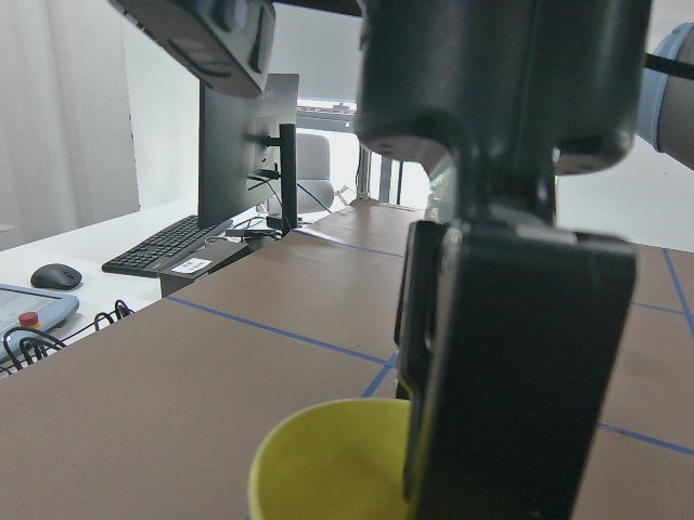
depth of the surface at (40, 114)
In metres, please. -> 1.948 m
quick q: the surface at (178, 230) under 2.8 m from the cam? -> Yep
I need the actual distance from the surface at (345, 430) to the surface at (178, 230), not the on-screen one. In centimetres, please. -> 122.8 cm
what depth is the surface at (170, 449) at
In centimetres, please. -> 51.4 cm
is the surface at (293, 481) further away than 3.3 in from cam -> Yep
